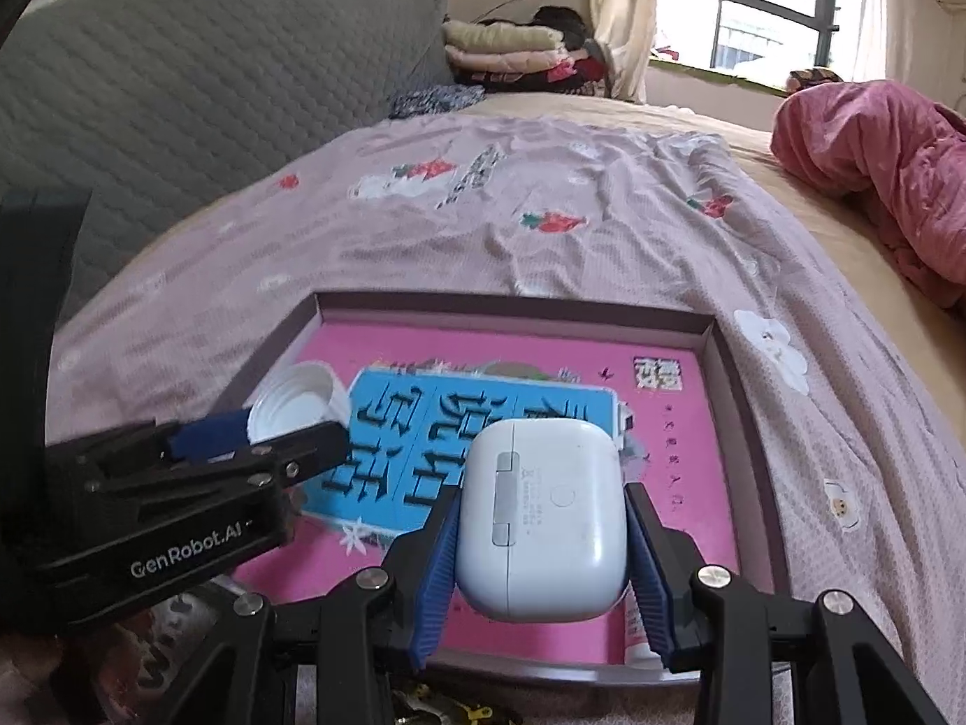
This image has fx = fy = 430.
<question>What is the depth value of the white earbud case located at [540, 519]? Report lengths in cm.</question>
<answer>10.0 cm</answer>
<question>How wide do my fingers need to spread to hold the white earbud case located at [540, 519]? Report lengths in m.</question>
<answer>0.042 m</answer>
